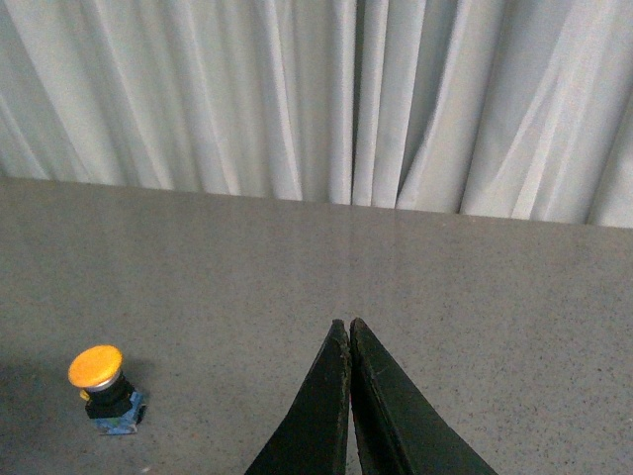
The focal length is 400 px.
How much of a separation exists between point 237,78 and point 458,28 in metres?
0.33

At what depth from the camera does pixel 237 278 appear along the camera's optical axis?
20.09 inches

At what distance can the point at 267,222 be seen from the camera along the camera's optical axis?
25.05 inches

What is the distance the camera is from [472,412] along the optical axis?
13.24 inches

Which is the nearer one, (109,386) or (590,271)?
(109,386)

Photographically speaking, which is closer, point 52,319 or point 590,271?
point 52,319

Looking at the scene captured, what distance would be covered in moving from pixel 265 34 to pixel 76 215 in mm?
437

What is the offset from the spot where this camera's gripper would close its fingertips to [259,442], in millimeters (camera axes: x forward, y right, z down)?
(220, -55, 142)

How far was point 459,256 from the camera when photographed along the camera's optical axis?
53.9 cm

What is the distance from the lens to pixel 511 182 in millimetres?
569

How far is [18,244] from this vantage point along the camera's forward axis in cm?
59.1

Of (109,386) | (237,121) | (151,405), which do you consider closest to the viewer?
(109,386)

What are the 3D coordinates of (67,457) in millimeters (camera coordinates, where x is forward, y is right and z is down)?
(314, -200, 173)

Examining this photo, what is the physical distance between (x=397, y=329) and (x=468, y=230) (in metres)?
0.25

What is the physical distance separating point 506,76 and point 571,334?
319 mm

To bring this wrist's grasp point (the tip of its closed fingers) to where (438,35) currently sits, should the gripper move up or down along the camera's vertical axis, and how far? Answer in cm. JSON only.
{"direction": "up", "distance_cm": 28.5}

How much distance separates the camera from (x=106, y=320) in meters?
0.45

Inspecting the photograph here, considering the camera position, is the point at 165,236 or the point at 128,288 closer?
the point at 128,288

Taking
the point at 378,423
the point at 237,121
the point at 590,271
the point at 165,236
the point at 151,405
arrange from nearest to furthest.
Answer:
the point at 378,423 → the point at 151,405 → the point at 590,271 → the point at 165,236 → the point at 237,121

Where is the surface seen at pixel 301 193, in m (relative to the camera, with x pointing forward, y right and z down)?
(0.698, -0.028, -0.086)

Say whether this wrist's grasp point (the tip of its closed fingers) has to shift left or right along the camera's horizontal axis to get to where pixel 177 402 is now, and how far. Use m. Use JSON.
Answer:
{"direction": "left", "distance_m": 0.134}

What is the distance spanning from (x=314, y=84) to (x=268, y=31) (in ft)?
0.32

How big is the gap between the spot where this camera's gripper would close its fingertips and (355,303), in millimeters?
368

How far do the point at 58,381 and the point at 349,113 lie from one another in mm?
485

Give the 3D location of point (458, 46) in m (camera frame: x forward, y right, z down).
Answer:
(0.482, 0.175, -0.242)

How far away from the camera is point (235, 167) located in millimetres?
708

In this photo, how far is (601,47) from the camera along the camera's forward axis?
0.47 m
